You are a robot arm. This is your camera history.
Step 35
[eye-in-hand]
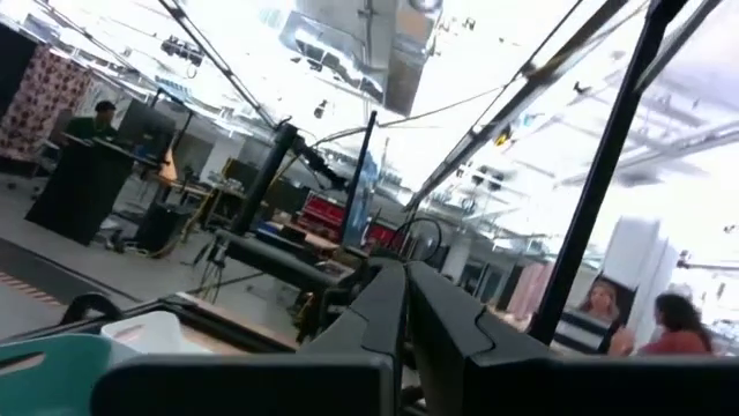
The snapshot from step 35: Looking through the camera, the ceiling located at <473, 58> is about 366cm away.
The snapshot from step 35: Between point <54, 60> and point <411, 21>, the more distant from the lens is point <54, 60>.
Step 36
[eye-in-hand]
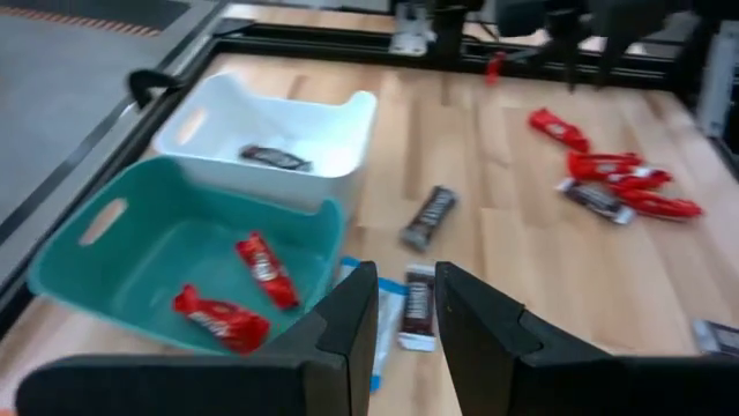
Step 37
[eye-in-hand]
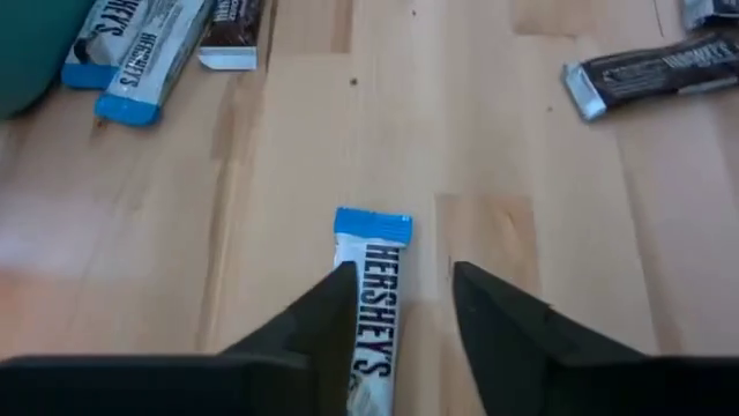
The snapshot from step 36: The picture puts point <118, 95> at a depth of 196cm.
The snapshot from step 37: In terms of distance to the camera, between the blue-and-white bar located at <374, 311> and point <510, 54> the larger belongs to point <510, 54>.
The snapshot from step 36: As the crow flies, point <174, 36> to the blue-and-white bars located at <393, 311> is 272cm.
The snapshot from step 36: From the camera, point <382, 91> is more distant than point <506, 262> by 18cm.
